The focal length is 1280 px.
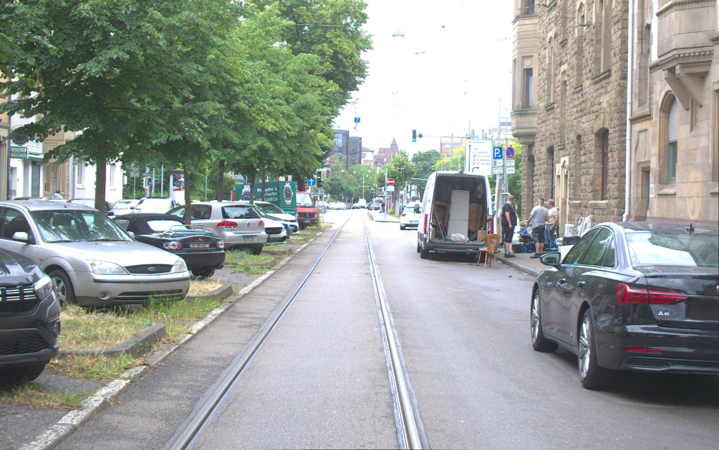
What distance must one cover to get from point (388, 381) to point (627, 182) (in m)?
22.7

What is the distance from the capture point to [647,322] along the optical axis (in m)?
10.0

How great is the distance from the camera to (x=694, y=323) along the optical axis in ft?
31.9

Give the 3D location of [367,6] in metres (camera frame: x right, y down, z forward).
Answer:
(0.53, -10.39, 62.98)

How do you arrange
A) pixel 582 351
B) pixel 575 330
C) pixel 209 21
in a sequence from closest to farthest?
pixel 575 330 → pixel 582 351 → pixel 209 21

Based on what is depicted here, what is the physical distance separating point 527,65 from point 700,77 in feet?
85.9

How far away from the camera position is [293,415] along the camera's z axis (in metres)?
9.18

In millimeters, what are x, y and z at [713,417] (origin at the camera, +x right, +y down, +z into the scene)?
(2729, 1501, 9825)

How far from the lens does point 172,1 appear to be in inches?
776

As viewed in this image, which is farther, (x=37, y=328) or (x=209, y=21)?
(x=209, y=21)

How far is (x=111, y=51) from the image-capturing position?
19294 mm

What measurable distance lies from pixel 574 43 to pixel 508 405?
32.7 meters

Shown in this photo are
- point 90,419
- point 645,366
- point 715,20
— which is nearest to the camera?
point 90,419

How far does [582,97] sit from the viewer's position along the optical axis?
40.1 m

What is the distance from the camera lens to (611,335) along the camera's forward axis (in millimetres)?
10154

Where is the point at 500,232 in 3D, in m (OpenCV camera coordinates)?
(4.05, 0.35, 36.31)

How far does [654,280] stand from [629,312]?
0.33 metres

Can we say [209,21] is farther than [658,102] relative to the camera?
No

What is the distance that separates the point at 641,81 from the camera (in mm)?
31792

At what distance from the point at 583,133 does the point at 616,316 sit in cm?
3012

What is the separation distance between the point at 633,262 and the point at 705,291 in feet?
2.93

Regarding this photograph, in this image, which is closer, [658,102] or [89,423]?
[89,423]

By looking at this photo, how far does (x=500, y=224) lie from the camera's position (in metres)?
36.2
